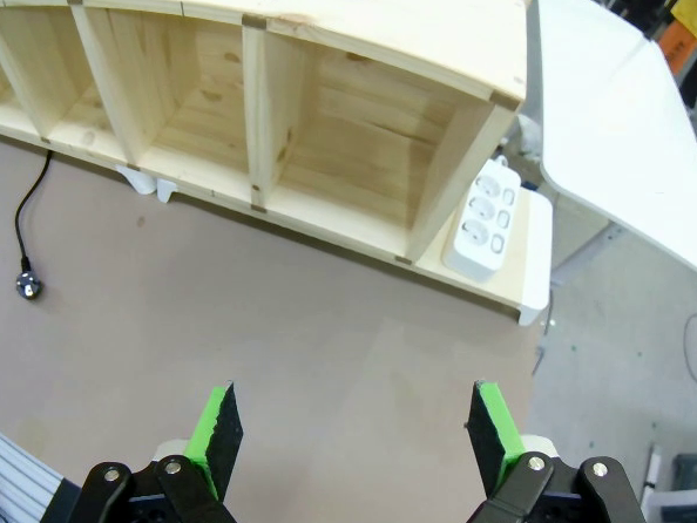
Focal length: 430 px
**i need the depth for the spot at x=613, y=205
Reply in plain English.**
Measured from the camera, the spot at x=613, y=205 is 74.9cm away.

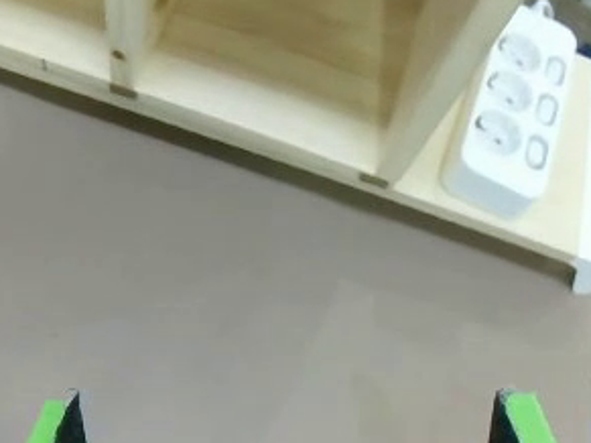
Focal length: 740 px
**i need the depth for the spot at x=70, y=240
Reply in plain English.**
Measured from the camera, the spot at x=70, y=240 is 52.4cm away.

